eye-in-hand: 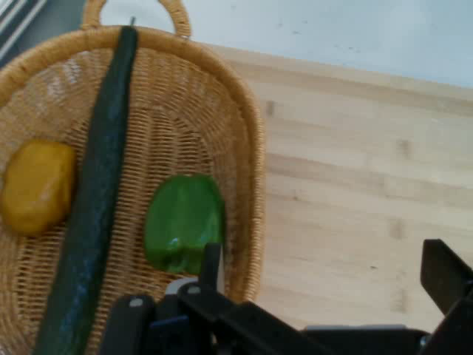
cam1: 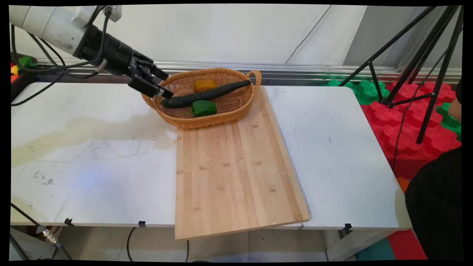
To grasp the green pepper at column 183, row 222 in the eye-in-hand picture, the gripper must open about 0.067 metres.
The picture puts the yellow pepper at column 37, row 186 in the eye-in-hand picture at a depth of 0.375 metres.
